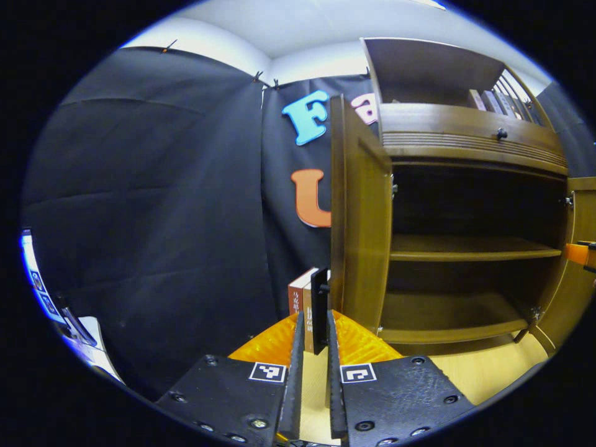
Input: What is the distance between the camera and the surface at (482,232) in centimeters? Roughly is fine. Don't use digits.
Output: Forty-seven centimetres
Input: What's nearer the camera in this picture, the surface at (191,256) or the surface at (374,122)?
Output: The surface at (191,256)
Input: closer one? the surface at (180,331) / the surface at (248,124)
Output: The surface at (180,331)
Input: Please tell me the depth of the surface at (252,264) as seen from the camera. Report lengths in centimeters. Roughly is fine. Don't use digits.
Output: Eighty-four centimetres
Input: Is the surface at (312,171) more distant from the camera than 150 centimetres?
Output: No
